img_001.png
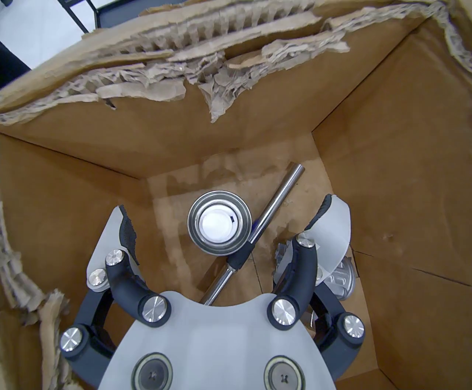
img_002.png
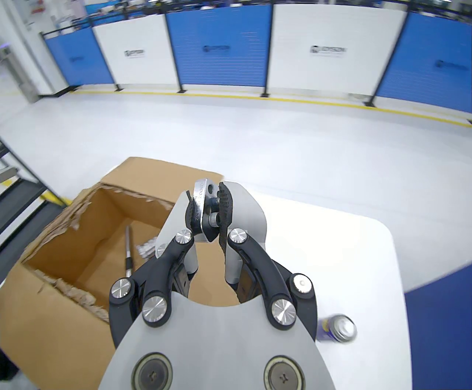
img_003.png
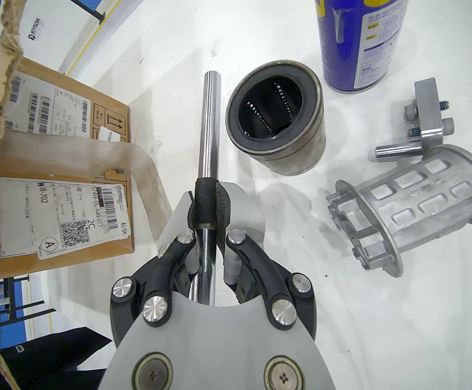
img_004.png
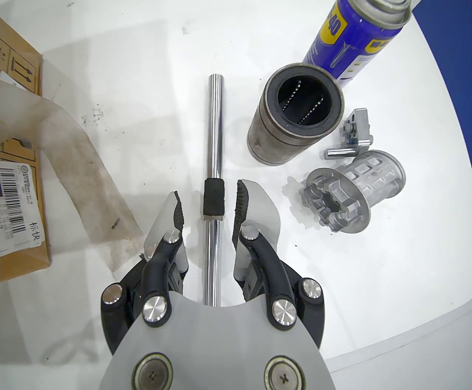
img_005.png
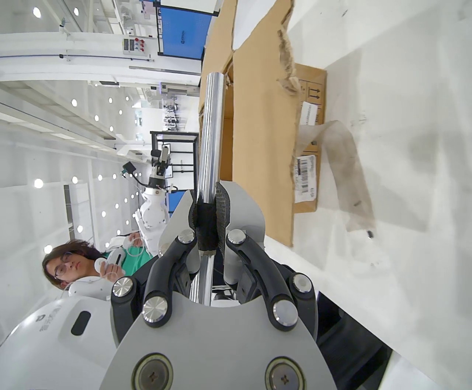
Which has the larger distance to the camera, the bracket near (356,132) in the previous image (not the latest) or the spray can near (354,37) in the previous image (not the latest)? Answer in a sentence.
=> The bracket is farther.
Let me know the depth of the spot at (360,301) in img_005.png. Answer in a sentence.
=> The depth is 0.241m.
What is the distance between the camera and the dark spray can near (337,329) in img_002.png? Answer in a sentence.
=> I'd say 0.291m.
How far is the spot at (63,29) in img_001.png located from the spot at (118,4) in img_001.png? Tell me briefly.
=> Straight line: 0.542m.
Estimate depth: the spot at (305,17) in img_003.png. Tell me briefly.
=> 0.152m or so.
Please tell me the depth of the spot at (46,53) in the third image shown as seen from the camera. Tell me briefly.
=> Roughly 2.379m from the viewpoint.
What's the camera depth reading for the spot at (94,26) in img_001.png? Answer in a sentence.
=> The spot at (94,26) in img_001.png sits about 1.027m away.
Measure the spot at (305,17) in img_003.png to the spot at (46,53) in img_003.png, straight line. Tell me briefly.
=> approx 4.033m
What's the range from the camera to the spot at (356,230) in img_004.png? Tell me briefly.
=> Approximately 0.131m.
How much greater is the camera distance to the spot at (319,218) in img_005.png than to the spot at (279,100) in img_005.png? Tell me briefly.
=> 0.151m farther.
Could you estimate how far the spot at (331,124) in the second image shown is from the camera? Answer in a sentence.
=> I'd estimate 2.103m.
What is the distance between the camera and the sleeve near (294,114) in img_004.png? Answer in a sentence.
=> The depth is 0.143m.
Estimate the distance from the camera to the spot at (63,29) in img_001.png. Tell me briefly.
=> Estimated at 1.145m.
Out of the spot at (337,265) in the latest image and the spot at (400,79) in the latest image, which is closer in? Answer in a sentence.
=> The spot at (400,79) in the latest image is in front.
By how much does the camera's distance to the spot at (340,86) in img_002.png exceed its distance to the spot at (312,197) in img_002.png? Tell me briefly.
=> Roughly 0.887m farther from the camera.
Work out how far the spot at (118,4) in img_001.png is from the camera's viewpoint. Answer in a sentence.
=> It's roughly 0.985m from the lens.
